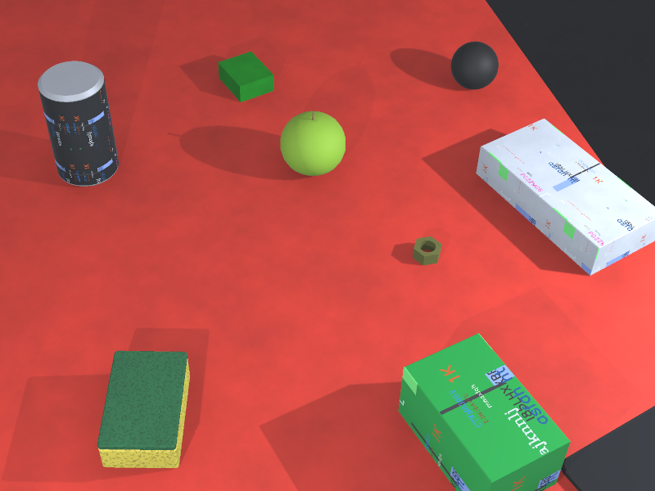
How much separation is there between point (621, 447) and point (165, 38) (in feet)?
2.48

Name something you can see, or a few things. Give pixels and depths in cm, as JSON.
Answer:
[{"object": "nut", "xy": [428, 245], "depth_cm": 101.7}, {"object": "box", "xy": [567, 195], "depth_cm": 102.3}, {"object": "ball", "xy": [474, 65], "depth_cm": 116.8}, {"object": "can", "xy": [79, 123], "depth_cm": 101.1}]

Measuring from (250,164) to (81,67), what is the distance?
208 millimetres

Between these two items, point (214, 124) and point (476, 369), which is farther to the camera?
point (214, 124)

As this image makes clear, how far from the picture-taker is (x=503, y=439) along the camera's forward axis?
2.584ft

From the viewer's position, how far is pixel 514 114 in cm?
117.8

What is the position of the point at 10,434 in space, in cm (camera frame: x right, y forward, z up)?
(-27.2, 85.8, -16.3)

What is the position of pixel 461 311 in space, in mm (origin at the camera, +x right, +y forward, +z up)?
(129, 965, -64)

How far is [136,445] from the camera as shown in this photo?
81.4 cm

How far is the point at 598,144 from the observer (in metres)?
2.52

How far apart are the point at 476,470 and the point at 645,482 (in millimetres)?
158

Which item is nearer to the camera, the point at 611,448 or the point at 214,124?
the point at 611,448

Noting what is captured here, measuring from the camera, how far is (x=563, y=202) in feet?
3.33

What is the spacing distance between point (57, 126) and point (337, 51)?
39.5 cm

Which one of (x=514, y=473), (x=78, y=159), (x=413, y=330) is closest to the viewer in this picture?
(x=514, y=473)

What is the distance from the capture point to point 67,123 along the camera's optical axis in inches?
39.74

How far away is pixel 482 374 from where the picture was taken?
0.83 meters

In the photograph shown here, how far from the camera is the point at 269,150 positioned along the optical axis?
112.4 centimetres
